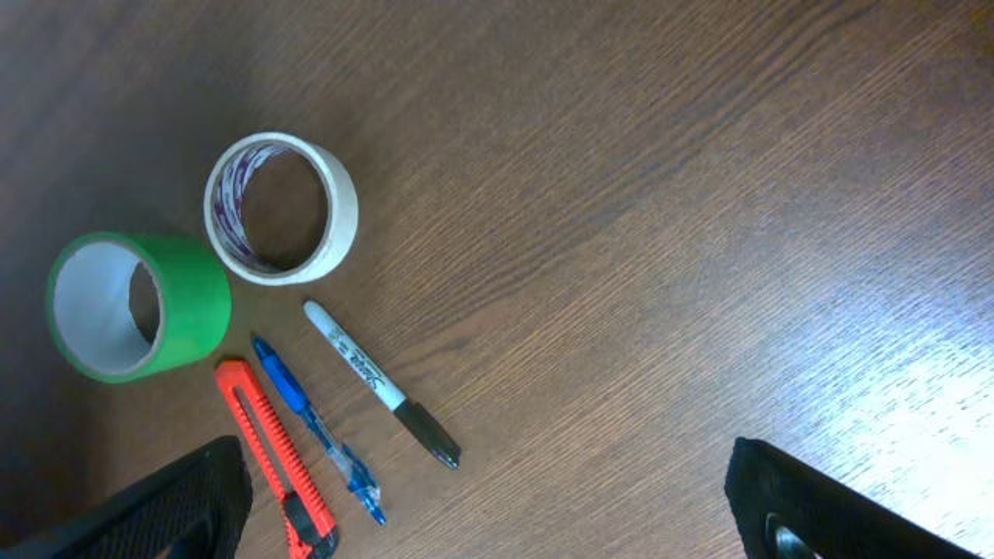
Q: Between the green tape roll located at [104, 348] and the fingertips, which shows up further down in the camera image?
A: The fingertips are further down in the camera image.
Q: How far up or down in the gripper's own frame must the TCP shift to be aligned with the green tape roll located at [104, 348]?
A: You'd move 0.101 m down.
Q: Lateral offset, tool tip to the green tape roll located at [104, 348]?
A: Around 0.247 m to the left.
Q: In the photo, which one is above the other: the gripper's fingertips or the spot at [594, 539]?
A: In the photo, the gripper's fingertips are above the spot at [594, 539].
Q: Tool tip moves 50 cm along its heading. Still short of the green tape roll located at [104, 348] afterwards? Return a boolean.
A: false
